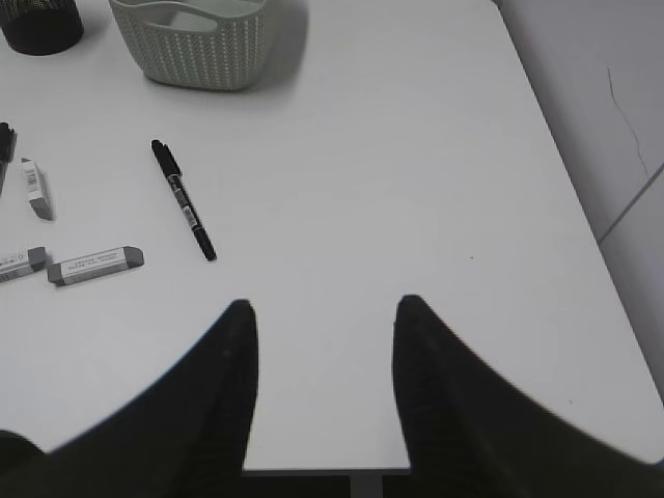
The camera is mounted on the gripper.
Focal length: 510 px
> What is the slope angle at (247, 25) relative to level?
84°.
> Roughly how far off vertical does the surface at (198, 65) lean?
8°.
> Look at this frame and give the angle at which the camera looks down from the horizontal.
55°.
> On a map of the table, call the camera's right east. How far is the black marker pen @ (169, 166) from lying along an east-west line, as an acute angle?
61°.
